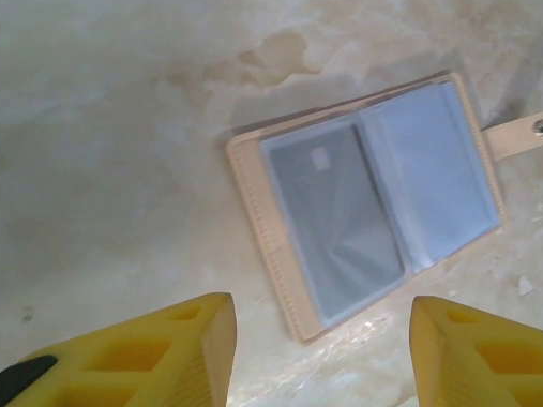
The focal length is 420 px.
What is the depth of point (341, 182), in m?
0.221
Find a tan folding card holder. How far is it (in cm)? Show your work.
Position in the image: (363, 190)
Edge pixels: (377, 93), (437, 262)
Size in the image = sqrt((437 - 377)**2 + (262 - 93)**2) = 179 px
Real size ~ 10.2 cm
Depth = focal length * real size / size in the image = 420 * 10.2 / 179 = 23.9 cm
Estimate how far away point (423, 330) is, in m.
0.084
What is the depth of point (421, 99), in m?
0.252
